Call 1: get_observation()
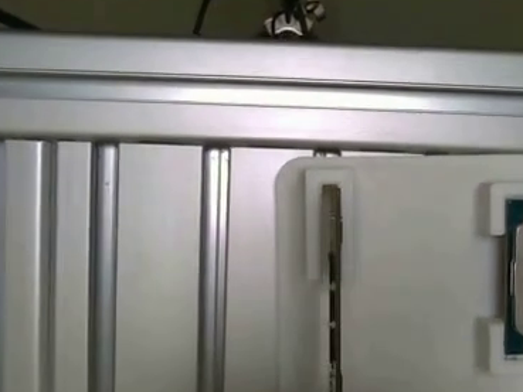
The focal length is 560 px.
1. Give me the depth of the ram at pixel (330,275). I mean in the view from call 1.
6.7 inches.
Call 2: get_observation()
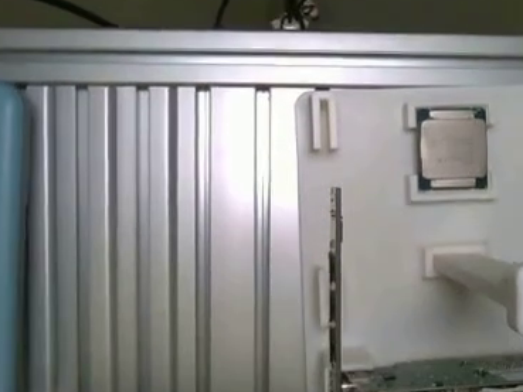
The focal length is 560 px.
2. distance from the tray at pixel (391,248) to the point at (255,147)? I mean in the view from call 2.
4.4 inches.
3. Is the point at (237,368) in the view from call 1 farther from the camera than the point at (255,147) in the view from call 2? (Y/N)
N.
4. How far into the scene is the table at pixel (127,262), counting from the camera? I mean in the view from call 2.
14.8 inches.
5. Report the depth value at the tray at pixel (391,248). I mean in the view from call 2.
14.2 inches.
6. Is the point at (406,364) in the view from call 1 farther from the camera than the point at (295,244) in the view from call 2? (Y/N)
N.
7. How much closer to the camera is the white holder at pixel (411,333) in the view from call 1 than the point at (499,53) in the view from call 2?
6.9 inches.
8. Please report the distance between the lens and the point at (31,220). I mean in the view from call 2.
14.9 inches.
